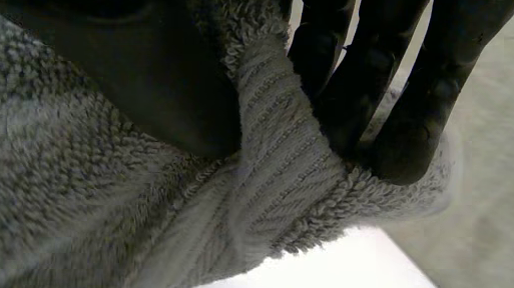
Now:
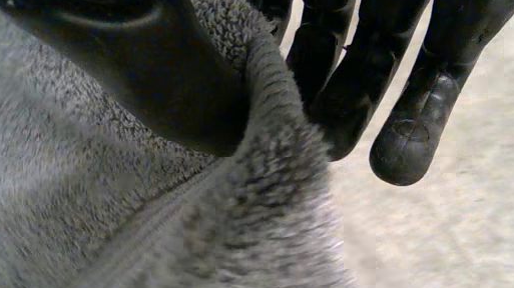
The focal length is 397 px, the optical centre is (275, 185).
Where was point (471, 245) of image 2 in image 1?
out of view
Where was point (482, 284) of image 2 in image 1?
out of view
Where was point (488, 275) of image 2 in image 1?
out of view
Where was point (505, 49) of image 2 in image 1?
out of view
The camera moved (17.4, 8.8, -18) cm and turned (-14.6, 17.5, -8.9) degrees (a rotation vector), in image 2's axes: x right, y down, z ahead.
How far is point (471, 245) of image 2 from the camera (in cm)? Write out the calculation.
In image 1: out of view, so can't triangulate
Depth ≈ 63.1 cm
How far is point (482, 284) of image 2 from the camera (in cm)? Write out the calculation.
In image 1: out of view, so can't triangulate
Depth ≈ 62.9 cm
